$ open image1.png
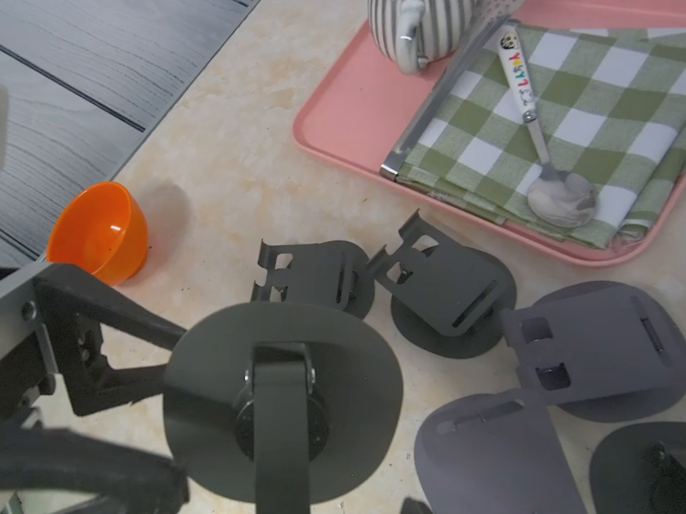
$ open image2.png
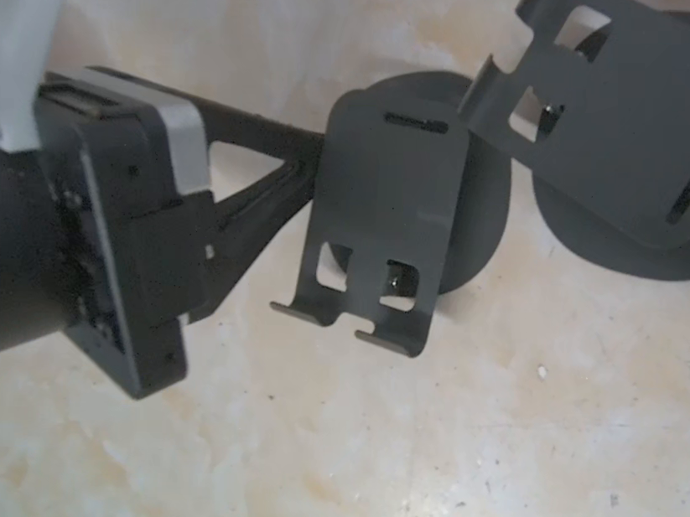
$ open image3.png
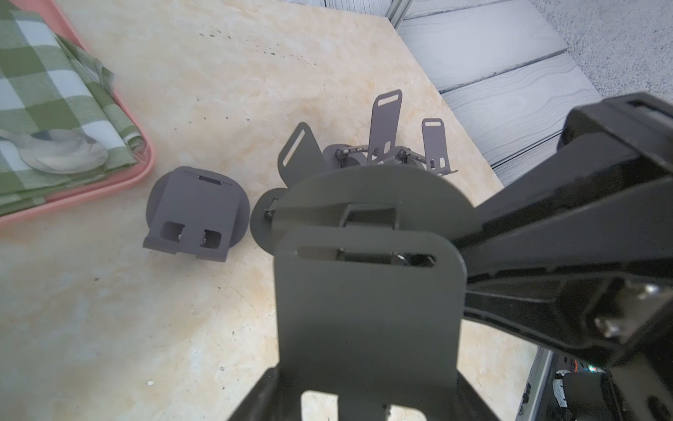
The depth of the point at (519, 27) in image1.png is 36.0 centimeters.
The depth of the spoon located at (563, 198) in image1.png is 27.6 centimeters.
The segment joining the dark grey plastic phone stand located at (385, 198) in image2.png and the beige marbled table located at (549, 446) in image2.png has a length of 10.1 centimeters.
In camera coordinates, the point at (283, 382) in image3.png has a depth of 7.8 centimeters.
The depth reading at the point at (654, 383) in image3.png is 6.7 centimeters.
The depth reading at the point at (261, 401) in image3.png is 7.1 centimeters.
